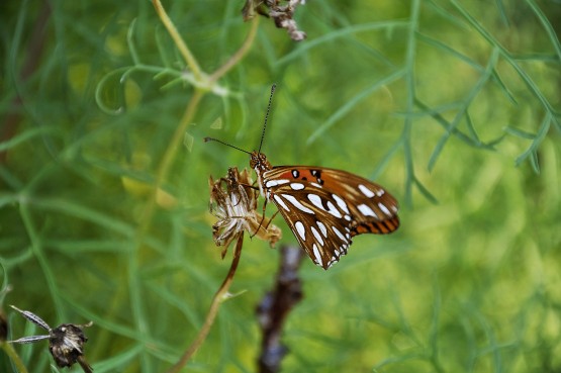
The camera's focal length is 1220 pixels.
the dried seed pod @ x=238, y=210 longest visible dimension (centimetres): 2.2
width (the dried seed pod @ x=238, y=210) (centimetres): 1.3
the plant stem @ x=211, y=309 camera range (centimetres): 30.1
